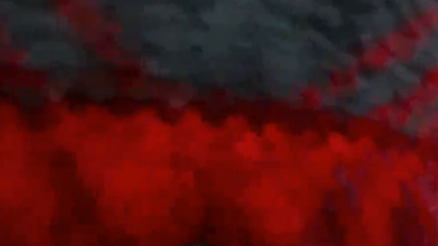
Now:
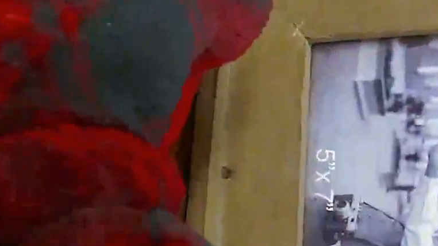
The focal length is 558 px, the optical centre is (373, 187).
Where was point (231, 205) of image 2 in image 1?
out of view
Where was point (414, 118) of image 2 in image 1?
out of view
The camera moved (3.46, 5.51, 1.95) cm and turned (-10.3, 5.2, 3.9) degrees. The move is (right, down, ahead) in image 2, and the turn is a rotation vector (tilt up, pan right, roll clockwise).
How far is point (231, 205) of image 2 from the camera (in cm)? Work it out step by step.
Match in image 1: out of view, so can't triangulate
Estimated depth ≈ 32.1 cm
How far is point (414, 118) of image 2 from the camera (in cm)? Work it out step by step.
Match in image 1: out of view, so can't triangulate
Estimated depth ≈ 30.2 cm
